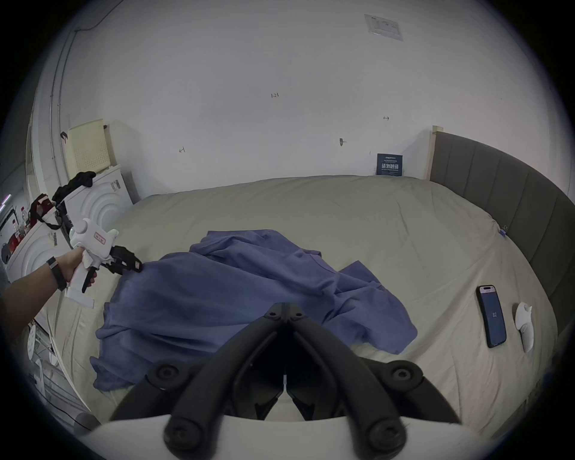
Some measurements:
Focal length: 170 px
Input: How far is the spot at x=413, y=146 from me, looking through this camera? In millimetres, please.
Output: 768 mm
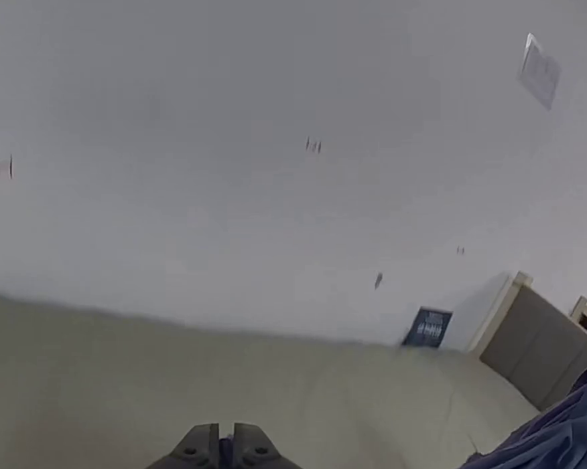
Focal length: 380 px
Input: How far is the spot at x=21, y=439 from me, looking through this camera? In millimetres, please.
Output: 380 mm
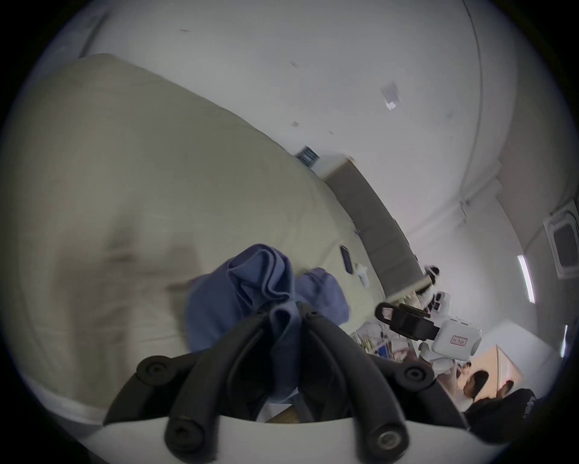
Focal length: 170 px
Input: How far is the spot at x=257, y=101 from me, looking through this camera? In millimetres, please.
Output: 841 mm
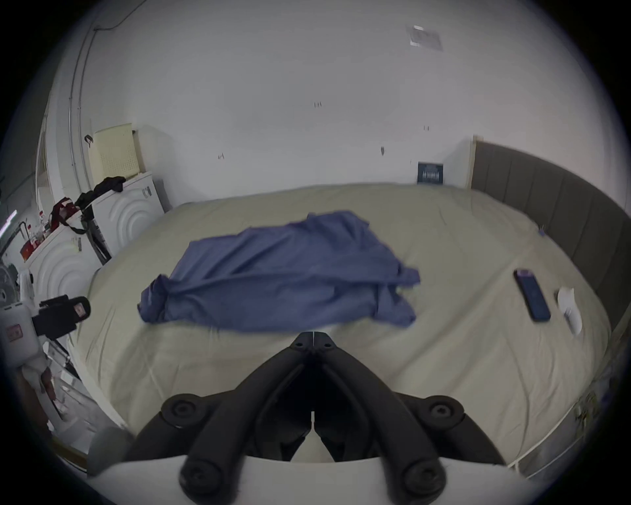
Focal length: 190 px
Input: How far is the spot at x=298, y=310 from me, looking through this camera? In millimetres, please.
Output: 299 mm
